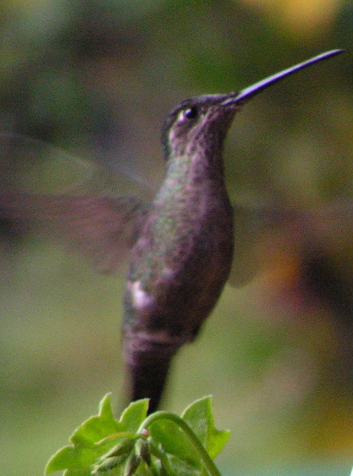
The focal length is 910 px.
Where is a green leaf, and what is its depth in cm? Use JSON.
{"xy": [205, 425], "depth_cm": 24.2}
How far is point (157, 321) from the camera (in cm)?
35.0
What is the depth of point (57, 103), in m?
0.358
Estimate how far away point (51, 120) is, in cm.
35.9
